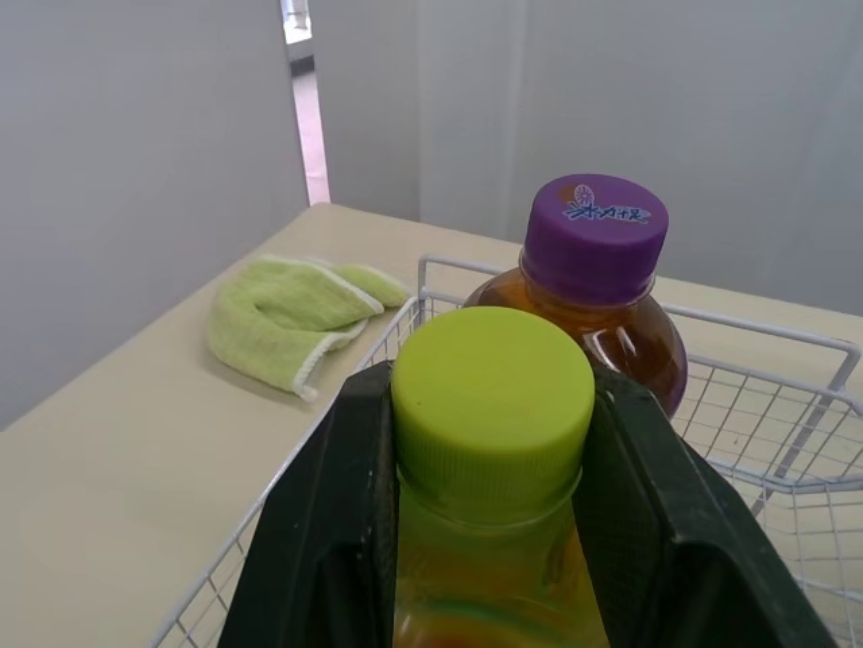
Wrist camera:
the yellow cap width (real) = 1.1 inches
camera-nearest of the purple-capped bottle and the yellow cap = the yellow cap
